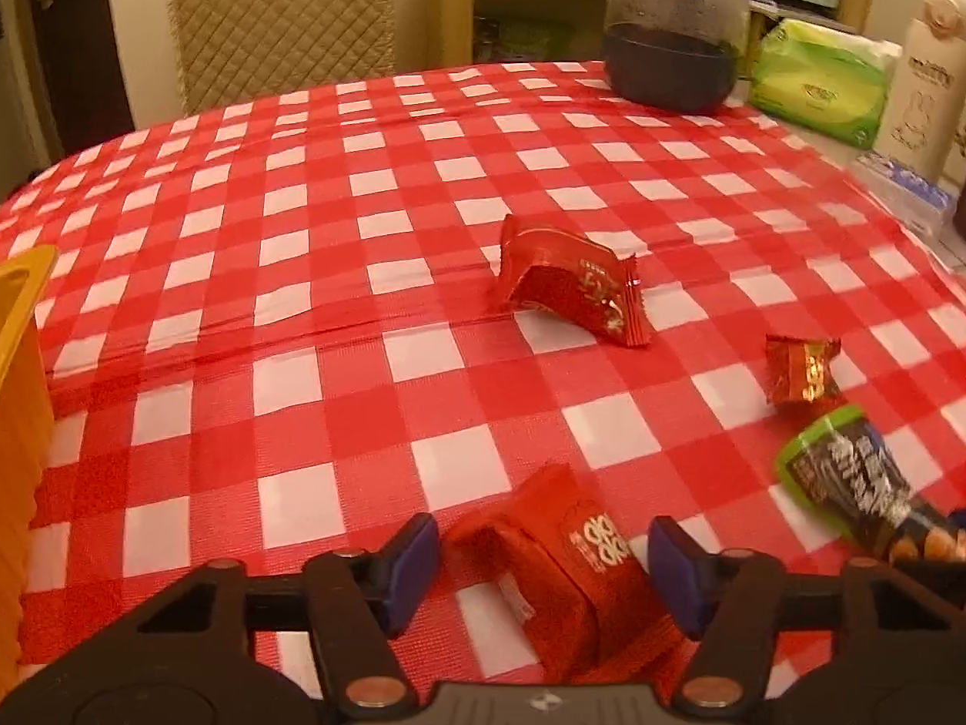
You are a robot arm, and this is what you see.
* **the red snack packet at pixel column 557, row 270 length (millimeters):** 62
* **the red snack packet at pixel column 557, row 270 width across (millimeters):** 33
